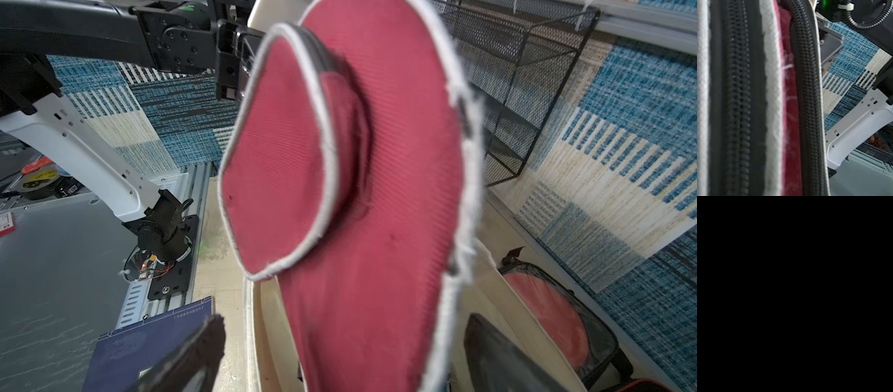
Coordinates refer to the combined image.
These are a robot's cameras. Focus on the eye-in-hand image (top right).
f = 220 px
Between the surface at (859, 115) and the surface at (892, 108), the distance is sixty-seven millimetres.
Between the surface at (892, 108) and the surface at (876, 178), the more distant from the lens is the surface at (876, 178).
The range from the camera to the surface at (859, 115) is five hundred sixty-six millimetres.
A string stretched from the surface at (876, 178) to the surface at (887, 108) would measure four hundred eighty-five millimetres.
